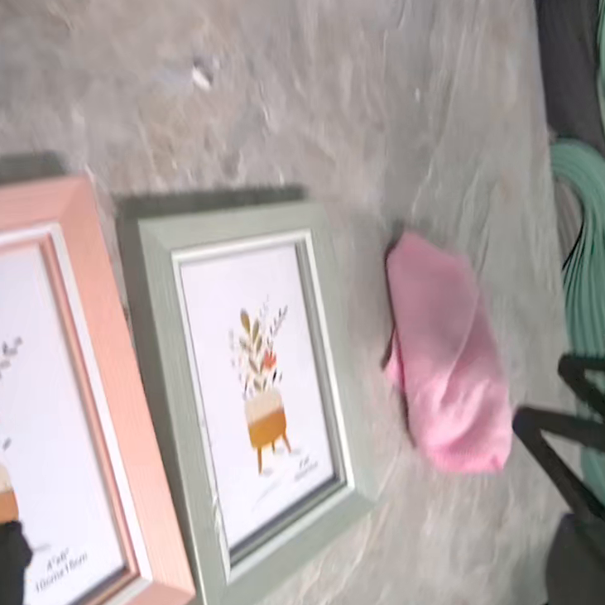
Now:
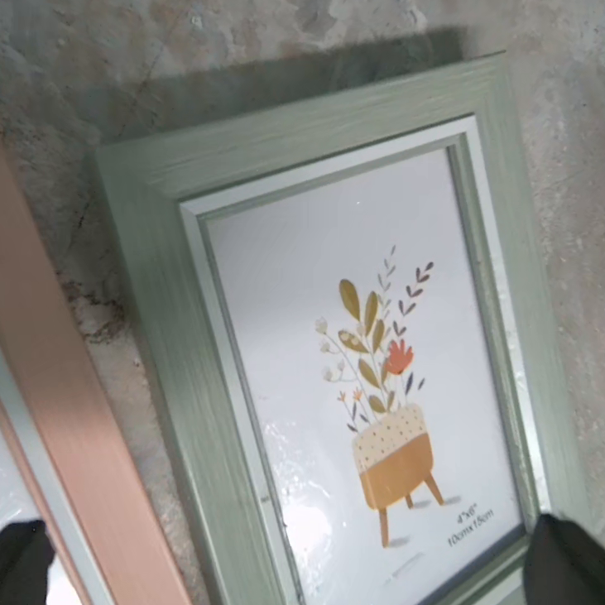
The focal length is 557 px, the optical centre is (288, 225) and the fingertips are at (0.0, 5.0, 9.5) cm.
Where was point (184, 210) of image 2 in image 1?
[172, 257]
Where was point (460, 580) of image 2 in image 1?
[299, 503]
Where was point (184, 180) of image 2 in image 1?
[174, 241]
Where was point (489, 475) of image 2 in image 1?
[317, 441]
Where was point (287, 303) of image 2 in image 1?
[214, 317]
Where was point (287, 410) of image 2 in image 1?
[212, 379]
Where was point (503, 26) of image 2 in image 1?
[322, 187]
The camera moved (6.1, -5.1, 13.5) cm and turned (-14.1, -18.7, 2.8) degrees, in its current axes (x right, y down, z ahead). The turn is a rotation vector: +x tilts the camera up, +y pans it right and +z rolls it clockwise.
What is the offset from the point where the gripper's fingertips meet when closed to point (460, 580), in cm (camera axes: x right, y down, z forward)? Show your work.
Same point in image 1: (299, 503)
Lens distortion: small
Without the rotation = (299, 503) rotated by (14.1, 18.7, -2.8) degrees = (491, 353)
Shift in y = 353 - 580 = -227 px
Pixels from centre = 353 - 225 = 128 px
Depth = (focal length * move down - pixels from centre * move ahead) / shift = (557 * (-5.1) - 128 * 13.5) / (-227) = (-2840.7 - 1728) / (-227) = -4568.7 / (-227) = 20.1 cm
Right of the camera: about 6.2 cm
Down from the camera: about 12.0 cm
Offset = (right, down, depth) - fingertips = (6.2, 12.0, 20.1) - (0.0, 5.0, 9.5) = (6.2, 7.0, 10.6) cm
Between the fingers? no
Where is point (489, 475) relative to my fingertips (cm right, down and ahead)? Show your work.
Same point in image 1: (317, 441)
Lens distortion: small
Without the rotation = (317, 441) rotated by (14.1, 18.7, -2.8) degrees = (510, 297)
Shift in y = 297 - 475 = -178 px
Pixels from centre = 297 - 225 = 72 px
Depth = (focal length * move down - pixels from centre * move ahead) / shift = (557 * (-5.1) - 72 * 13.5) / (-178) = (-2840.7 - 972) / (-178) = -3812.7 / (-178) = 21.4 cm
Right of the camera: about 7.7 cm
Down from the camera: about 9.0 cm
Offset = (right, down, depth) - fingertips = (7.7, 9.0, 21.4) - (0.0, 5.0, 9.5) = (7.7, 4.0, 11.9) cm
Between the fingers? no
